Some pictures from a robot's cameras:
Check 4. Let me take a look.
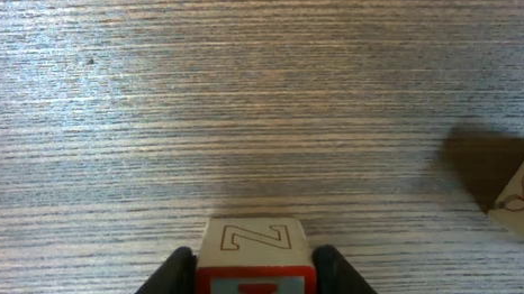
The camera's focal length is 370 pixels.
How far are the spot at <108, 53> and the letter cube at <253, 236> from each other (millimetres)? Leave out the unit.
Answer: 69
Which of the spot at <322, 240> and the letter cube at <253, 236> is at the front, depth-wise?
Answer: letter cube at <253, 236>
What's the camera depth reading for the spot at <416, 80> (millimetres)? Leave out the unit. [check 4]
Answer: 111
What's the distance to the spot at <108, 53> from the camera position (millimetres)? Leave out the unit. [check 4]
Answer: 108
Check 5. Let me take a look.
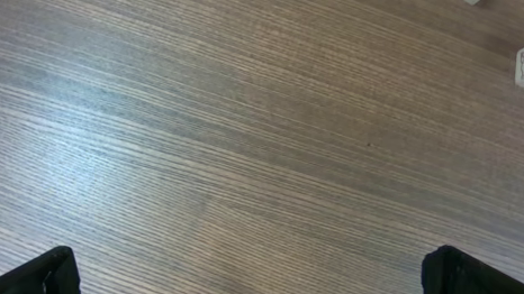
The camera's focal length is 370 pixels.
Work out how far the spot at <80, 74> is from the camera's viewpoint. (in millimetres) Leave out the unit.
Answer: 243
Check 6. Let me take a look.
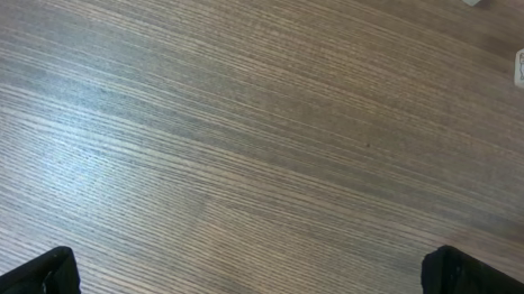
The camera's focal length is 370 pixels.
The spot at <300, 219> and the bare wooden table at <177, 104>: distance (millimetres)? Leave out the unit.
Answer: 112
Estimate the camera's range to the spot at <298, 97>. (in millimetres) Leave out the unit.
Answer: 257
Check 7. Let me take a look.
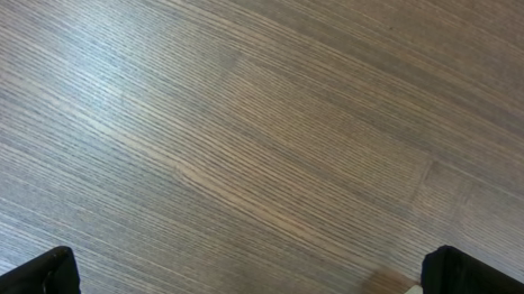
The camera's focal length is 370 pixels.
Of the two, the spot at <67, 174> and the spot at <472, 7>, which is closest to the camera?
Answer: spot at <67, 174>
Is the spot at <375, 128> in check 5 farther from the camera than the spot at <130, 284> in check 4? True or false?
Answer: true
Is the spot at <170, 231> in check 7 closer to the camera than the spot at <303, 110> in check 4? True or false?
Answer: false
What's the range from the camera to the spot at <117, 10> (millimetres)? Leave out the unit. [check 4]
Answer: 105
